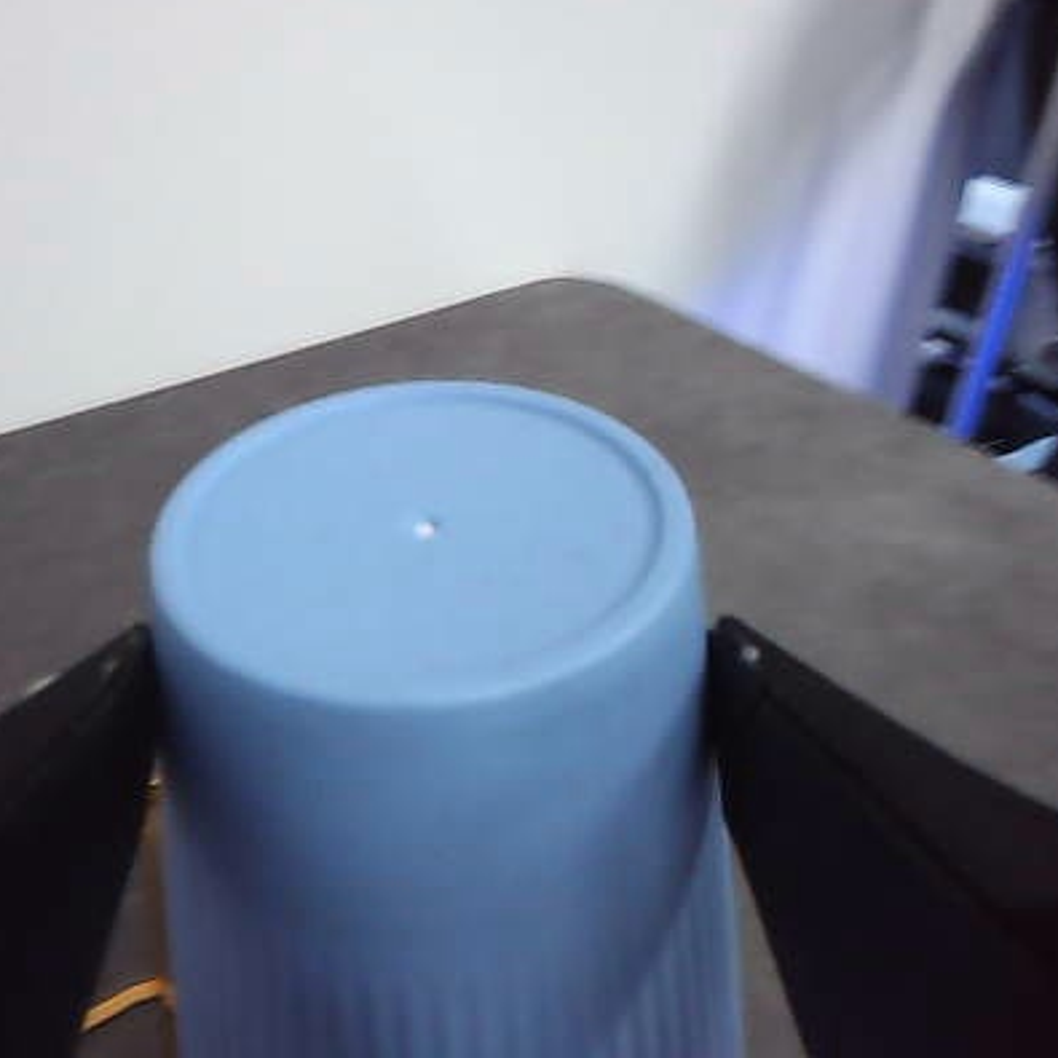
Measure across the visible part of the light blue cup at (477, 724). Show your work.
Physical size: about 5.1 cm
Edge pixels: (171, 740), (700, 713)
Size in pixels = sqrt((700 - 171)^2 + (740 - 713)^2) = 530 px
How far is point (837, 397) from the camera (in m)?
0.834
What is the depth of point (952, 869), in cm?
8.3
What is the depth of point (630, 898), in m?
0.115
